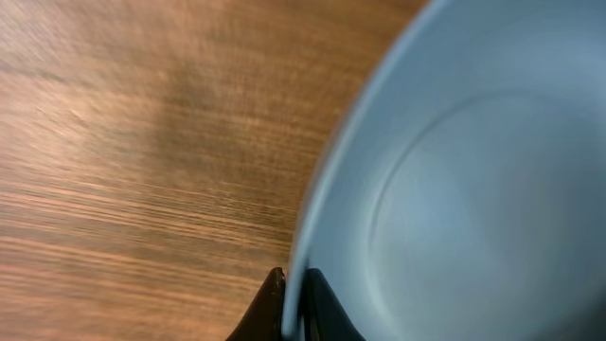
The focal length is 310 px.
From the viewpoint of this photo, point (514, 267) is 5.4 inches away.
Point (370, 52) has a depth from the camera of 5.0 inches.
The scene depth at point (378, 283) is 4.9 inches.
The 3D distance between point (593, 177) and point (378, 283) comes to 4.1 inches.
In camera coordinates, point (593, 177) has a depth of 5.2 inches.
